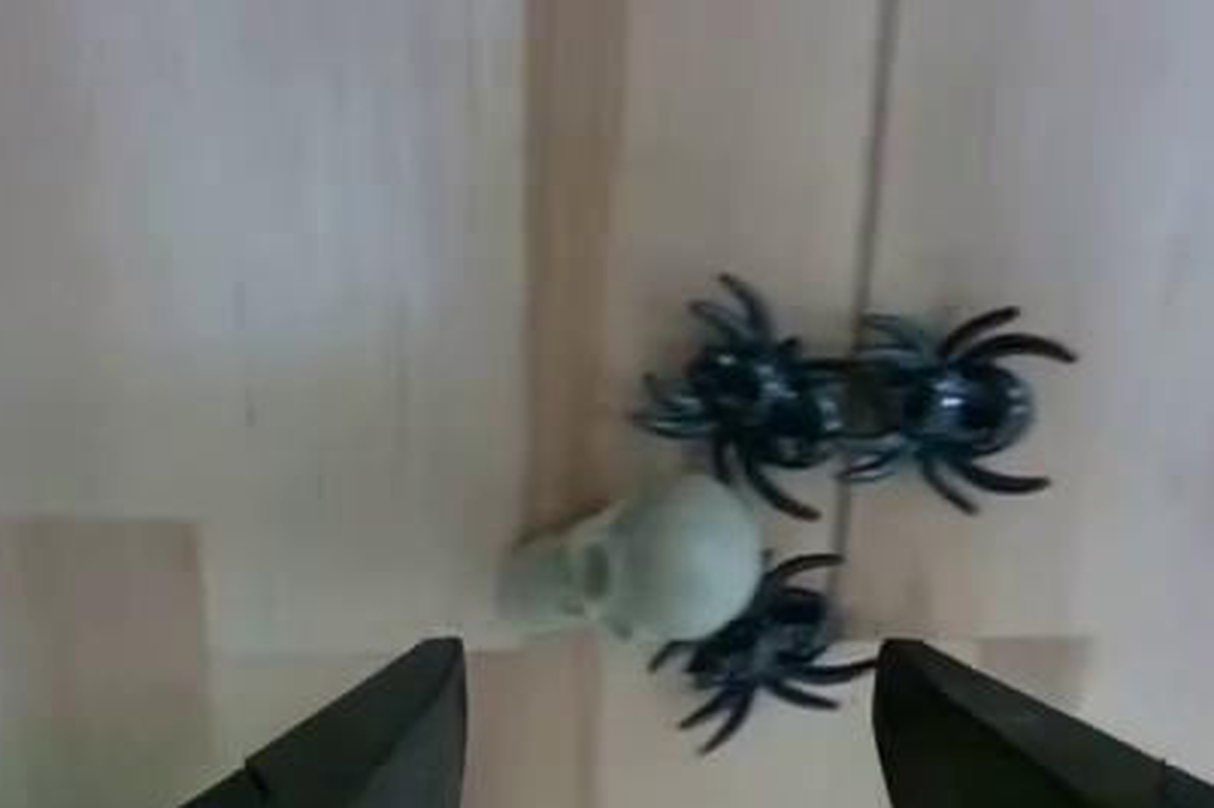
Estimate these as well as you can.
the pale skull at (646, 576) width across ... 2 centimetres
